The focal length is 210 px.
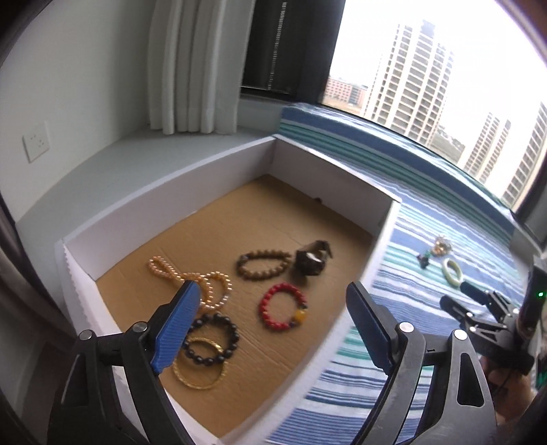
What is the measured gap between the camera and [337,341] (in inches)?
6.20

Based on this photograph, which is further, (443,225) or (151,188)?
(443,225)

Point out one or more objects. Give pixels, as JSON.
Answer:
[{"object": "thin gold bangle", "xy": [198, 372]}, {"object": "gold bead strand", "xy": [209, 290]}]

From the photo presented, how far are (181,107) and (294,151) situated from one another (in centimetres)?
44.2

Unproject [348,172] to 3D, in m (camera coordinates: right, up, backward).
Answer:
(0.147, 0.104, -0.373)

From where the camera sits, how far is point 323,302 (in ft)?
0.92

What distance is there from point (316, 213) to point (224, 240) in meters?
0.20

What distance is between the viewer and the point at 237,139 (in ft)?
2.10

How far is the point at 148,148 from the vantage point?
0.54 m

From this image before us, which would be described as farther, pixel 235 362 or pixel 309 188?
pixel 309 188

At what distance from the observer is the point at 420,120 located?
617mm

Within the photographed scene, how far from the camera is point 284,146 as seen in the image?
43.6 cm

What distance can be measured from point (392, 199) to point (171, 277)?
1.283ft

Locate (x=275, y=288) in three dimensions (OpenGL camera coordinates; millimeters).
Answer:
(6, -85, -282)

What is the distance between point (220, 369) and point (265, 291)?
4.90 inches

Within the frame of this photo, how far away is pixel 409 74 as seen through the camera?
51.5cm

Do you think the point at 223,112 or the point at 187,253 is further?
the point at 223,112

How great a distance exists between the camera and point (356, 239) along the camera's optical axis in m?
0.38
